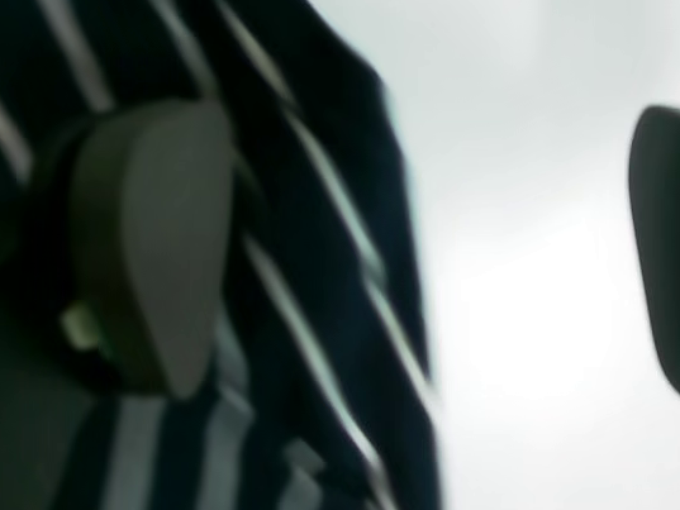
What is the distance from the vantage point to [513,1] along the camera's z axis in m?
0.199

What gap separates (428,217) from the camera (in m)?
0.201

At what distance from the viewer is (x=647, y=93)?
0.210 m

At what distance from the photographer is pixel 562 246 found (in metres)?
0.213

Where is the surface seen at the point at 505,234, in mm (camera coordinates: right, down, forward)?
(51, -6, 209)

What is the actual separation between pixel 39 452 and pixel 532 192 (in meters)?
0.162

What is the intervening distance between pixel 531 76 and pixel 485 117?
0.020 m

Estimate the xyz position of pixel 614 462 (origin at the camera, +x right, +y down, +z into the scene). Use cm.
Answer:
(9.1, 6.8, 22.7)

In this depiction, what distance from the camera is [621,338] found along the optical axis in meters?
0.221

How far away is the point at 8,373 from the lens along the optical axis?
0.075 metres

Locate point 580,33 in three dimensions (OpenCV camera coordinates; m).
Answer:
(0.075, -0.069, 0.204)

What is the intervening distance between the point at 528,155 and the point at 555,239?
0.093 feet

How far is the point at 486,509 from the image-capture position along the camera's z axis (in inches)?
8.65

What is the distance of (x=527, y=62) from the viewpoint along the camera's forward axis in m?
0.202

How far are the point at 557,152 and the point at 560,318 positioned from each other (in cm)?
5.3

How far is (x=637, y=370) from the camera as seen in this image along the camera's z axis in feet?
0.735
